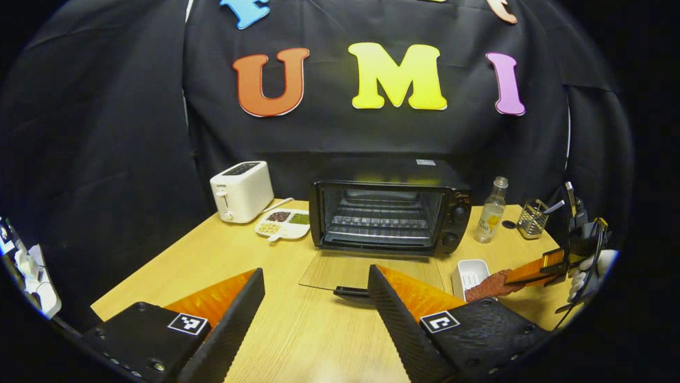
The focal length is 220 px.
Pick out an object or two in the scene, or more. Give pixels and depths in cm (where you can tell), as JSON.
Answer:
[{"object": "wire utensil holder", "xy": [531, 218]}, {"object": "clear bottle", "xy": [490, 211]}, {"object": "divided snack plate", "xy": [284, 223], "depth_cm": 59.2}, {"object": "white toaster", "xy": [242, 190], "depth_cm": 57.2}, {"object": "small white tray", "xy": [470, 272], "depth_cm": 37.2}, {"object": "black electric oven", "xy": [389, 211], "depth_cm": 58.6}]

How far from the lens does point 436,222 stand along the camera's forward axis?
1.376 ft

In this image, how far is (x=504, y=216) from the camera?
0.568 meters

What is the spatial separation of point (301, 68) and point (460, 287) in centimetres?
85.2

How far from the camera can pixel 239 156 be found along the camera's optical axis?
2.533 ft

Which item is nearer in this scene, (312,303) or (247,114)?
(312,303)

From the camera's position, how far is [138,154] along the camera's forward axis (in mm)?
537

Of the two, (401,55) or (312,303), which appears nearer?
(312,303)

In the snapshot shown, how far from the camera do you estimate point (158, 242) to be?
2.164ft

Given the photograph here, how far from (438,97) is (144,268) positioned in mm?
1066

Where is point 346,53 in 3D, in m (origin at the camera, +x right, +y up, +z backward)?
(0.037, 0.548, -0.629)

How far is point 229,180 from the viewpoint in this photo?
0.550 m

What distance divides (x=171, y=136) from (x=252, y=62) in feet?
1.527

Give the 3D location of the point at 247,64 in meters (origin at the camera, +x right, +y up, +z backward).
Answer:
(-0.344, 0.551, -0.648)

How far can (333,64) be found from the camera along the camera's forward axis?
649 mm

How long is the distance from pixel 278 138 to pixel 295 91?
20.7 cm

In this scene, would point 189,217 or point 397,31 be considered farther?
point 189,217

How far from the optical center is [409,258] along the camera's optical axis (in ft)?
1.503
